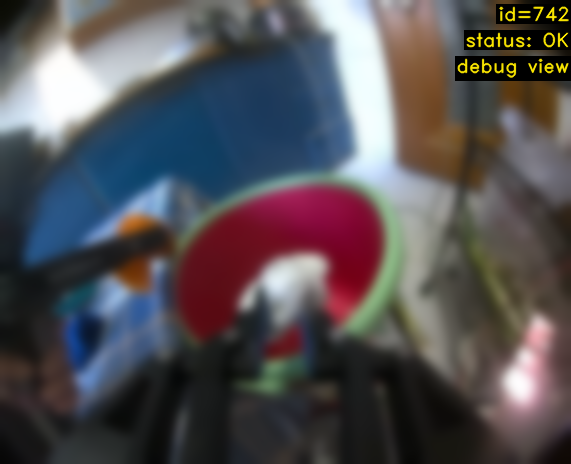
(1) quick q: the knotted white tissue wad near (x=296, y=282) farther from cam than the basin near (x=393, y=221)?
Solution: no
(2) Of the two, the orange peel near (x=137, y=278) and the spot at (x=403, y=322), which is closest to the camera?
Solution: The orange peel near (x=137, y=278) is nearer the lens.
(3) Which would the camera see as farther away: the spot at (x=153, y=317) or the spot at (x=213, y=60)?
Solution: The spot at (x=213, y=60), it's more distant.
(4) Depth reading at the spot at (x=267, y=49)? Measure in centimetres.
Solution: 63.9 cm from the camera.
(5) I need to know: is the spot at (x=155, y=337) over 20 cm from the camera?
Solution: no
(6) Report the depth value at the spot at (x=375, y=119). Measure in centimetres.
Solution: 102.4 cm from the camera.
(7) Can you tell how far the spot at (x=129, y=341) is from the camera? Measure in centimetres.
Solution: Depth: 14.5 cm.
